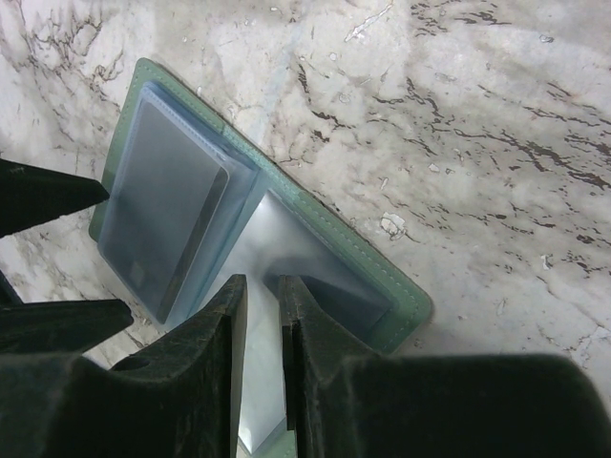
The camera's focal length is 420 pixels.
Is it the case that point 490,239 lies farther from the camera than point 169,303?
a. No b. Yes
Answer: a
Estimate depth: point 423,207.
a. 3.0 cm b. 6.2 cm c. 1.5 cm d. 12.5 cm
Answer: d
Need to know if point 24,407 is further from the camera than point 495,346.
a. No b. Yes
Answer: a
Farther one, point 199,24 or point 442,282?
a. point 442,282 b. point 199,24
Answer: b
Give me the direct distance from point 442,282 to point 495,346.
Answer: 2.2 cm.
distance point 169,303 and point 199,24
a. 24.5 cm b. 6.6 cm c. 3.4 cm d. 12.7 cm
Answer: d
